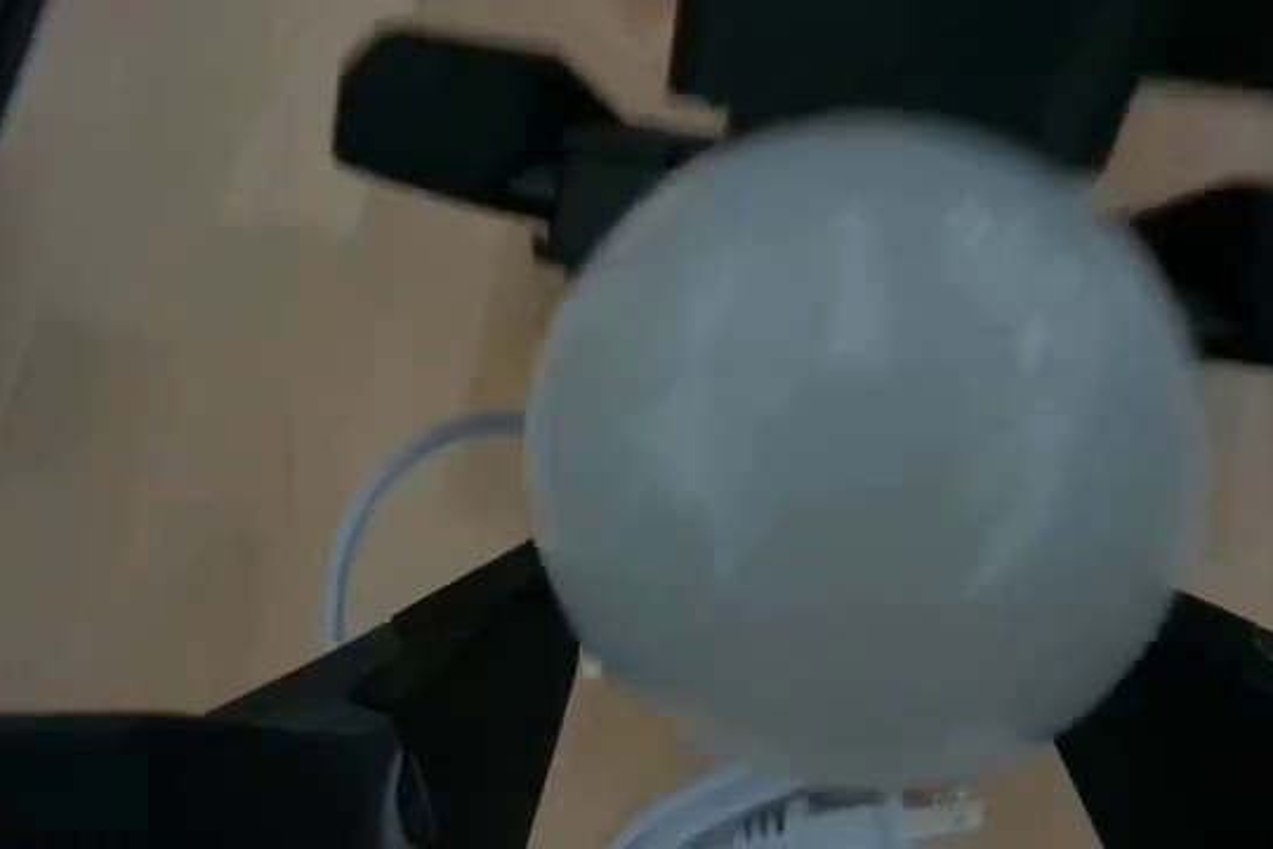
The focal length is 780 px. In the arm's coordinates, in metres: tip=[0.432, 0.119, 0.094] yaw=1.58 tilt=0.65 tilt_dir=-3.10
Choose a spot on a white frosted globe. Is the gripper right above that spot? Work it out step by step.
White frosted globe: at (863, 420)
Spot straight below the gripper: (797, 564)
Error right in the image ≈ 0.002 m
Error up in the image ≈ 0.005 m
Image right, in the arm's axes = (cos(yaw), sin(yaw)) = (cos(1.58), sin(1.58)) = (-0.009, 1.000)
Image up, in the arm's axes = (-sin(yaw), cos(yaw)) = (-1.000, -0.009)
Move = error right * image right + error up * image up = 0.002 * (-0.009, 1.000) + 0.005 * (-1.000, -0.009) = (-0.005, 0.002) m
Target = tip + move = (0.432, 0.119) + (-0.005, 0.002) = (0.427, 0.121) m
Distance to move = sqrt((-0.005)^2 + 0.002^2) = 0.005 m
Lined up (within 0.02 m)? 0.005 < 0.02, so yes
